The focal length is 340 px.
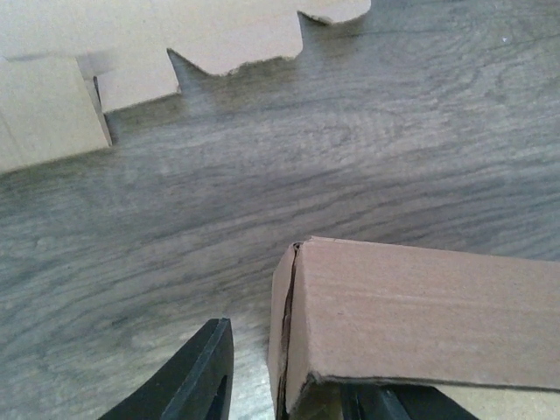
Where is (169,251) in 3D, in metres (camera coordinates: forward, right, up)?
(0.189, -0.063, -0.021)

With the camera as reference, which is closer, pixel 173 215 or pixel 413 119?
pixel 173 215

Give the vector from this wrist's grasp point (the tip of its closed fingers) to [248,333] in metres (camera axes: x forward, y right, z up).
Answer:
(0.086, -0.019, -0.029)

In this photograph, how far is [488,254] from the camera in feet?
0.654

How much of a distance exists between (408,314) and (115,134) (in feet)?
0.633

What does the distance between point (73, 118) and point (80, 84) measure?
0.059 ft

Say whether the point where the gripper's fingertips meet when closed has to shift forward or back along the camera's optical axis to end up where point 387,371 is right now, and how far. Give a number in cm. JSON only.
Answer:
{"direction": "back", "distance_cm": 3.3}

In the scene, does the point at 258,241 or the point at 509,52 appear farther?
the point at 509,52

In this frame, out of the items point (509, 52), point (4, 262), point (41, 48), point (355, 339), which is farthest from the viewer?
point (509, 52)

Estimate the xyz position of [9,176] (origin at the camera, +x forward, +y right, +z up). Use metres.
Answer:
(0.194, -0.157, 0.021)

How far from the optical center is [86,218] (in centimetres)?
19.1

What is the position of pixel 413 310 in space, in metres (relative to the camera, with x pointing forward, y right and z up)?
(0.079, 0.030, -0.023)

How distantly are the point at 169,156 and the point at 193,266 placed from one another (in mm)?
67

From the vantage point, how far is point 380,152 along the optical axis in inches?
8.29

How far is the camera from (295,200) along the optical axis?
7.88 inches

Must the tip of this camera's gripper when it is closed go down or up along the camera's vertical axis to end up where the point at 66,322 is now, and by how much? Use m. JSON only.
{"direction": "down", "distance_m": 0.023}

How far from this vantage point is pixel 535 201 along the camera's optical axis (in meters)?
0.209

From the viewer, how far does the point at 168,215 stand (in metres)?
0.194

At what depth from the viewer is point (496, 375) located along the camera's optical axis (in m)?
0.066

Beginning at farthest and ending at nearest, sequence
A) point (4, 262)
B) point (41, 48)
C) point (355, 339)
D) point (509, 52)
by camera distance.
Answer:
1. point (509, 52)
2. point (41, 48)
3. point (4, 262)
4. point (355, 339)

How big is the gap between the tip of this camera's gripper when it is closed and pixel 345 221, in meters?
0.114

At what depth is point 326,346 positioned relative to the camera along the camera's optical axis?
0.216 ft

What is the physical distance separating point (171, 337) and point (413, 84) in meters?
0.212

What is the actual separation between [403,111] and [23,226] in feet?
0.769

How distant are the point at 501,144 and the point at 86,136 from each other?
249 millimetres

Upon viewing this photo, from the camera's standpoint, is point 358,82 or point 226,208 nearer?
point 226,208

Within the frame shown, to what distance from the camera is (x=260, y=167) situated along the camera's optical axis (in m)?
0.204
